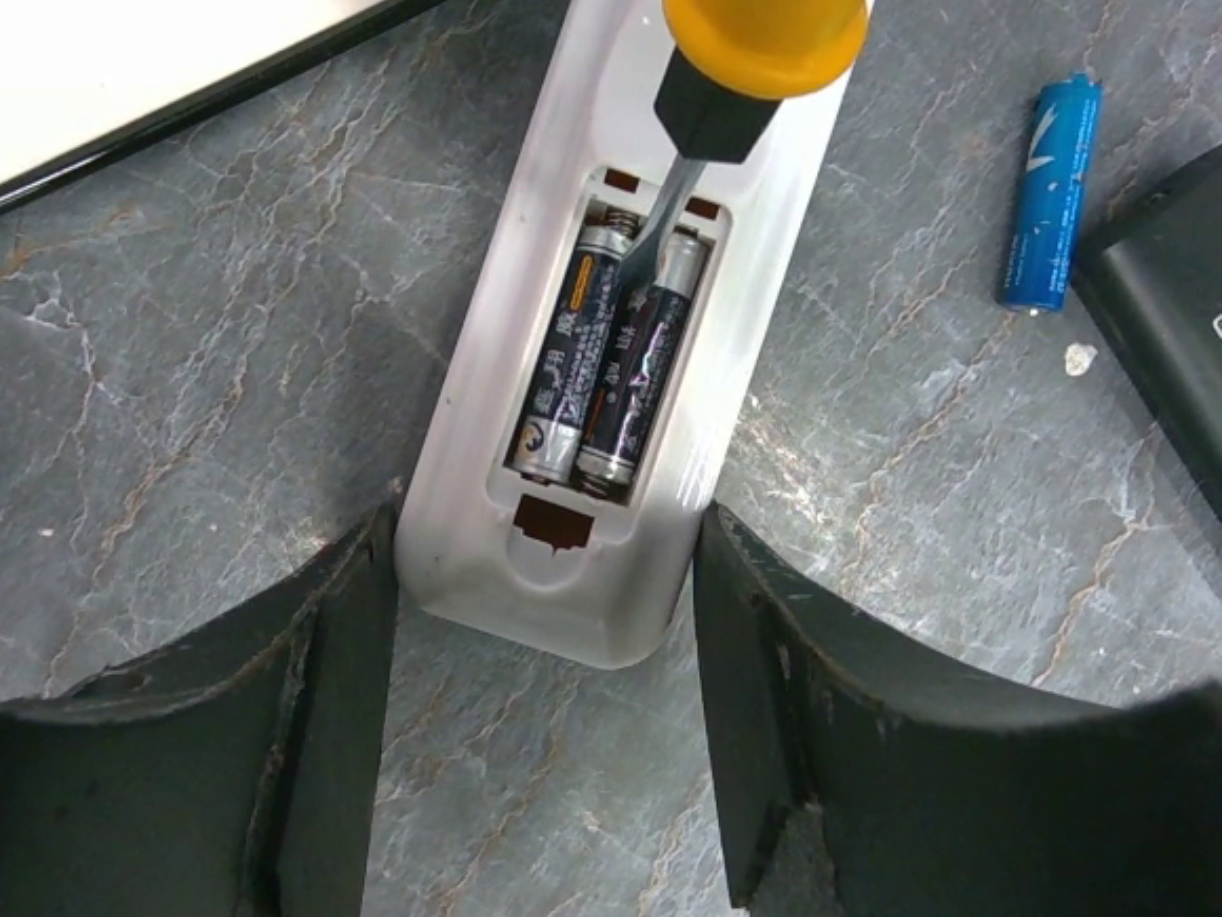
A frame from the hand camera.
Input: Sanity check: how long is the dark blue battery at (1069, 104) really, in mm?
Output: roughly 44 millimeters
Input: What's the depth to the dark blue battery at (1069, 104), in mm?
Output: roughly 150 millimeters
